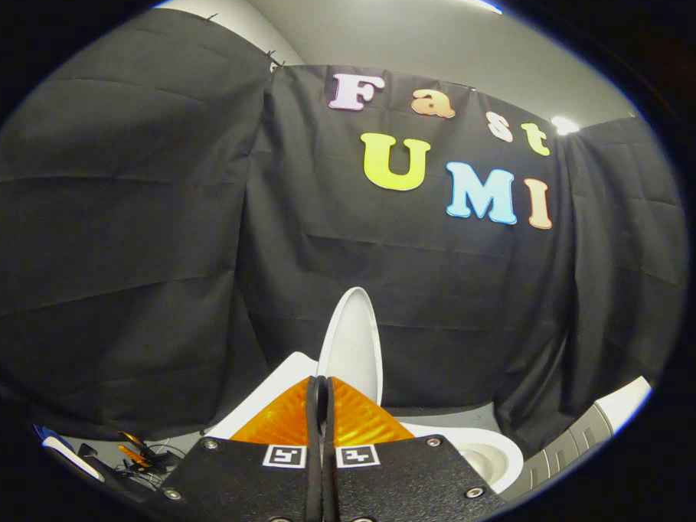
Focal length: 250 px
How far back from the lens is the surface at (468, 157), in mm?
Looks like 1069mm.
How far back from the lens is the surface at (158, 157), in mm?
Looks like 543mm.
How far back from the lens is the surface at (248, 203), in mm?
Looks like 958mm.
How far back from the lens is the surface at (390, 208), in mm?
Looks like 1066mm.
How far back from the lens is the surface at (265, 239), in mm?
Looks like 978mm.
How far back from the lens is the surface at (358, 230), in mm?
Looks like 1055mm.
